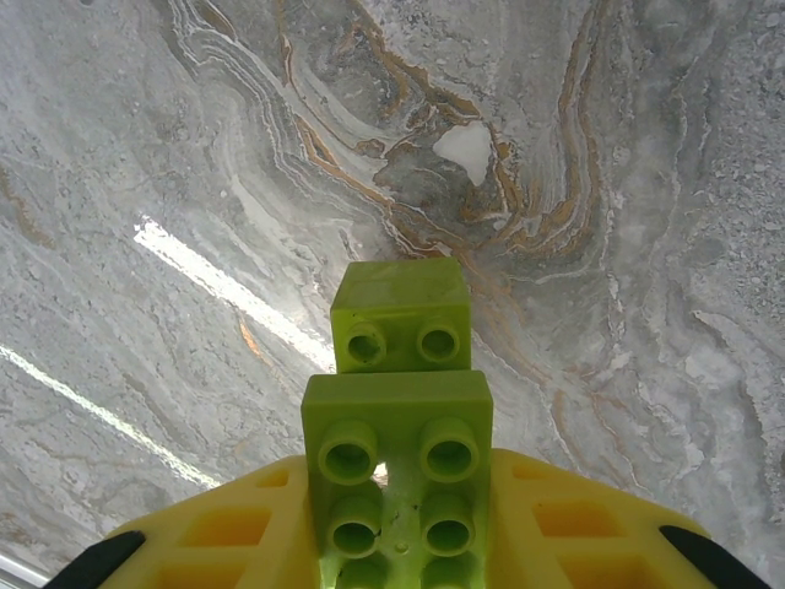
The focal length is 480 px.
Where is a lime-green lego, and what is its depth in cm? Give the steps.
Position in the image: (396, 441)
Edges: (309, 479), (488, 479)
Size in the image = 488 − 309 = 179 px
Physical size ≈ 3.0 cm
Distance from the camera = focal length × physical size ÷ size in the image = 480 × 3.0 ÷ 179 = 8.0 cm
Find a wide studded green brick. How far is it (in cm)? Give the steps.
Position in the image: (399, 313)
Edges: (331, 317), (470, 313)
Size in the image = √((470 − 331)² + (317 − 313)²) = 139 px
Physical size ≈ 2.6 cm
Distance from the camera = focal length × physical size ÷ size in the image = 480 × 2.6 ÷ 139 = 9.0 cm
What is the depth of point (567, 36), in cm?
15.4
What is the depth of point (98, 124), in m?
0.168
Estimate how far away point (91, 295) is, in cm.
19.0
